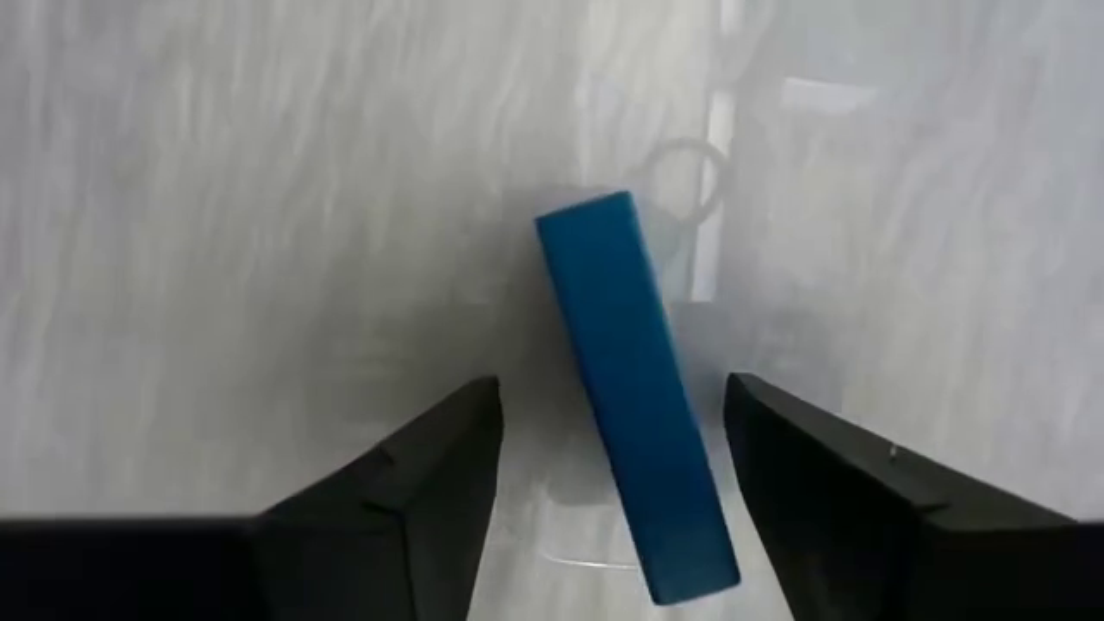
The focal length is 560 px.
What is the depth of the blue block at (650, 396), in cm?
9.0
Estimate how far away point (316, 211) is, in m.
0.113
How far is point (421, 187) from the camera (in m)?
0.111
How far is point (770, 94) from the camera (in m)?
0.110
